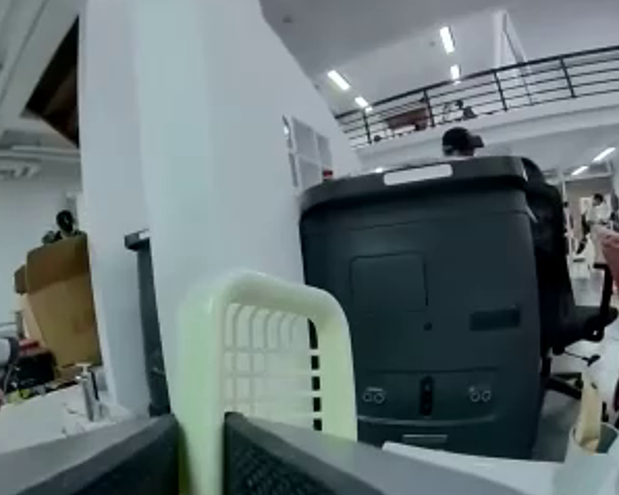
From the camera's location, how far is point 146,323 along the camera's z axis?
1132 millimetres

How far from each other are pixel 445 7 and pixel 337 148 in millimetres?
3702

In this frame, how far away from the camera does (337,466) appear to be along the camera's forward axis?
0.226 feet

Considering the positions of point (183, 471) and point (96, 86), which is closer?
point (183, 471)

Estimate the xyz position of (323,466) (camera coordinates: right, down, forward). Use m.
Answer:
(0.006, 0.053, 0.069)

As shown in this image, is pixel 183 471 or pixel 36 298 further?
pixel 36 298

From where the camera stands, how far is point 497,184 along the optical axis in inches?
25.27

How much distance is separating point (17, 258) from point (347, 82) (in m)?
6.07

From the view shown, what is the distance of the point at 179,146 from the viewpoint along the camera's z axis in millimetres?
504

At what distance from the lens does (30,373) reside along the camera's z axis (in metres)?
0.92

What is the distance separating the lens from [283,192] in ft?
2.13

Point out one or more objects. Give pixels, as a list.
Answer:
- pale slotted soap dish (260,358)

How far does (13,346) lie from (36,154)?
11.061 feet

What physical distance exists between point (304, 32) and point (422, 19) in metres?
2.04

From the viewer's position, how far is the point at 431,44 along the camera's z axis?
5.32 meters

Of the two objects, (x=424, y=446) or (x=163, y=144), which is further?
(x=424, y=446)

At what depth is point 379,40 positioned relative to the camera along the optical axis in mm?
5063

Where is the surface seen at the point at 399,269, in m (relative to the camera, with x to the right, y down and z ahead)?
(0.188, 0.044, 0.676)
